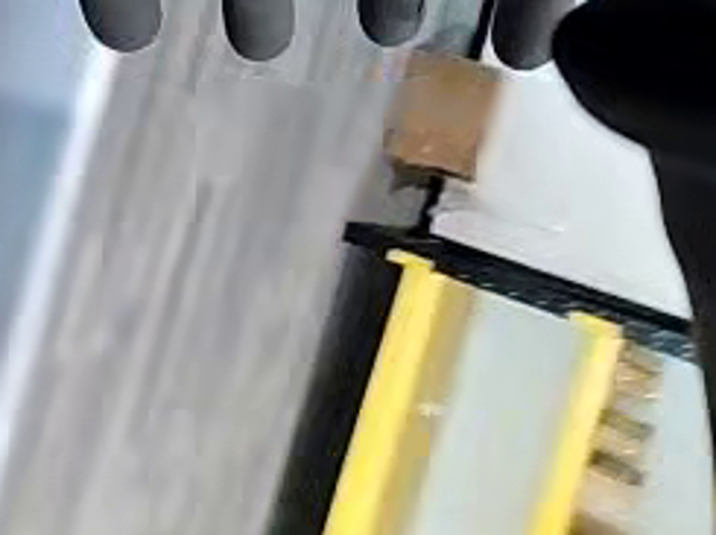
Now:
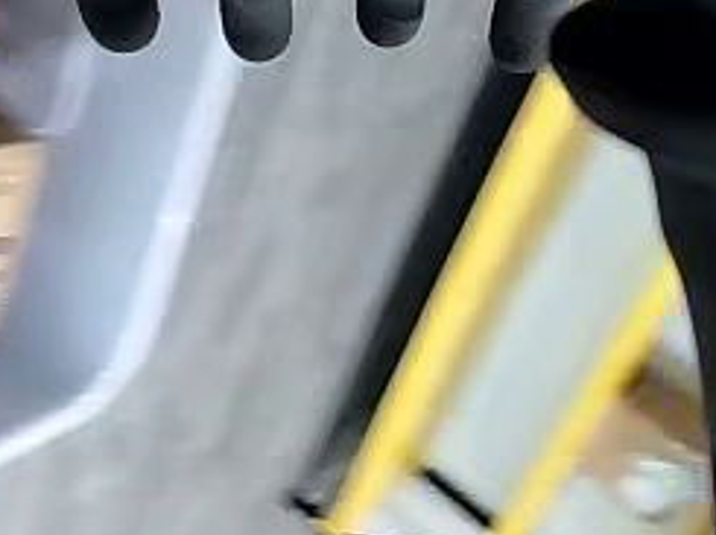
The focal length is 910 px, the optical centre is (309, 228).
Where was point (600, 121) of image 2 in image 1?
on the gripper
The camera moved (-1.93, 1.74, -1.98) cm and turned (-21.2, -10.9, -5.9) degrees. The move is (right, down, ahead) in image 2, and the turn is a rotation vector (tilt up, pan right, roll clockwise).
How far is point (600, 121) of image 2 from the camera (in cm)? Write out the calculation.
Match in image 1: it moves with the camera, so can't triangulate
Depth by eye ≈ 8.0 cm
